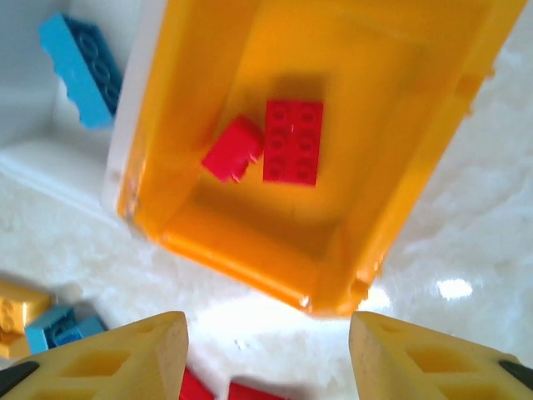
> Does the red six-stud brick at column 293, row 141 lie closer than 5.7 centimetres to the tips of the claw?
no
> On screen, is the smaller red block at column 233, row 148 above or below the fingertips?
above
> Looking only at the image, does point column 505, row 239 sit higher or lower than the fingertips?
higher
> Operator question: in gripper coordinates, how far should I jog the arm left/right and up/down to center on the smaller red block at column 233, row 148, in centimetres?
left by 2 centimetres, up by 2 centimetres
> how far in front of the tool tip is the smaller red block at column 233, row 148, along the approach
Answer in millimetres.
108 millimetres
